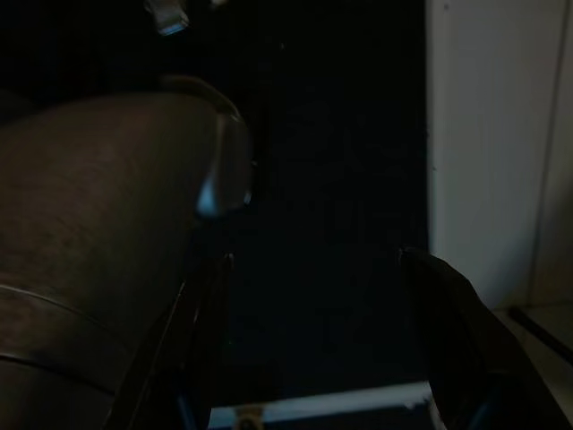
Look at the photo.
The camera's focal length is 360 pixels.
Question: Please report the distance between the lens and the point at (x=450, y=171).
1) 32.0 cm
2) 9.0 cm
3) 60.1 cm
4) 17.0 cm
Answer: 3)

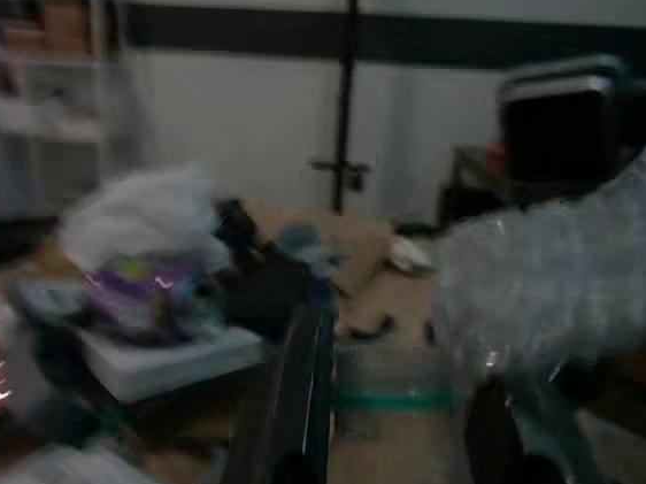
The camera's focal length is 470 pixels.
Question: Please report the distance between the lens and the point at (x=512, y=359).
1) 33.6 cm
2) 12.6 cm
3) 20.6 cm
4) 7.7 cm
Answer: 4)

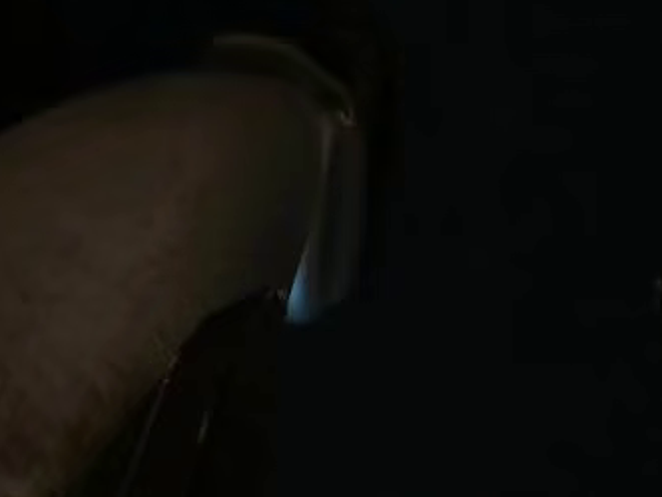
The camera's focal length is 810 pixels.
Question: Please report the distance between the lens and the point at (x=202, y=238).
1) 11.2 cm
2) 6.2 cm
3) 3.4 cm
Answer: 1)

